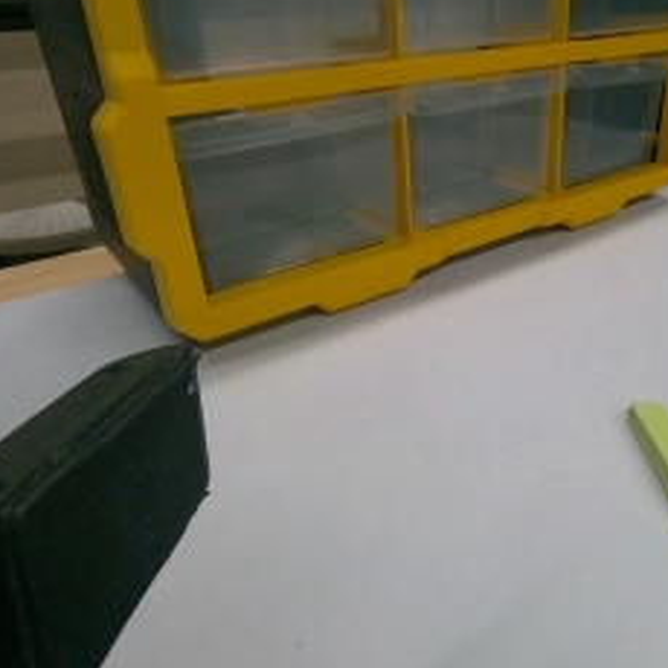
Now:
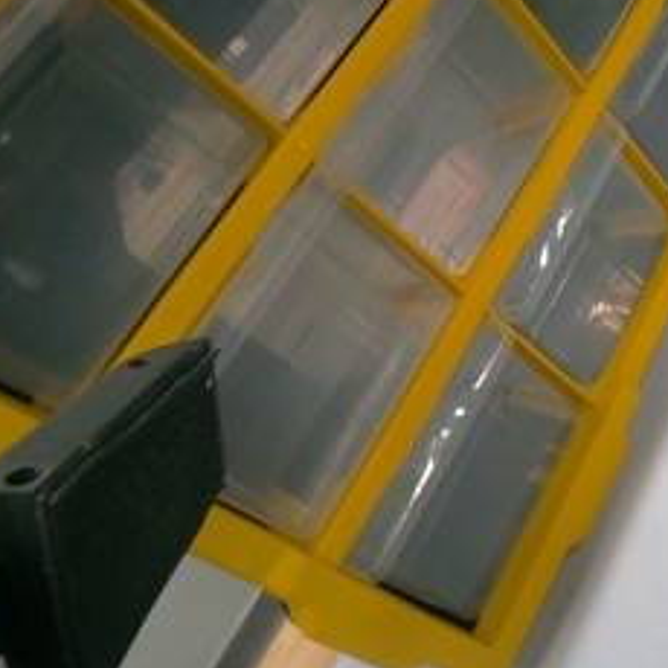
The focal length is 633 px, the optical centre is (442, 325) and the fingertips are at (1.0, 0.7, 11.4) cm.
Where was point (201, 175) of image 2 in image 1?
out of view
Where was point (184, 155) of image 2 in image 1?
out of view
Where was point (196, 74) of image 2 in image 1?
out of view
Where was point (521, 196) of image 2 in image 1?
[478, 51]
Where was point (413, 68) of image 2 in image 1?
out of view
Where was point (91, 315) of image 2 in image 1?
out of view
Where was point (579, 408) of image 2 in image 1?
[399, 233]
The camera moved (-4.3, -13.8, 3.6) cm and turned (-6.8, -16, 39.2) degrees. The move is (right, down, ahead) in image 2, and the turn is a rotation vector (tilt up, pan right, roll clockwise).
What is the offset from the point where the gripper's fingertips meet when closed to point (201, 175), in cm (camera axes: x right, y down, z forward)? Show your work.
Same point in image 1: out of view, so can't triangulate
Estimated depth ≈ 21.4 cm
Right of the camera = (x - centre x) * depth / focal length = (201 - 442) * 21.4 / 633 = -8.1 cm
Down from the camera = (y - centre y) * depth / focal length = (175 - 325) * 21.4 / 633 = -5.1 cm
Offset = (right, down, depth) - fingertips = (-8.1, -5.1, 21.4) - (1.0, 0.7, 11.4) = (-9.1, -5.8, 10.0) cm
Would closing now pinch that exact spot? no
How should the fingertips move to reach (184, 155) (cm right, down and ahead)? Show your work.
Same point in image 1: out of view, so can't triangulate
Estimated depth ≈ 21.1 cm
Right of the camera = (x - centre x) * depth / focal length = (184 - 442) * 21.1 / 633 = -8.6 cm
Down from the camera = (y - centre y) * depth / focal length = (155 - 325) * 21.1 / 633 = -5.7 cm
Offset = (right, down, depth) - fingertips = (-8.6, -5.7, 21.1) - (1.0, 0.7, 11.4) = (-9.6, -6.4, 9.7) cm
Would closing now pinch that exact spot? no
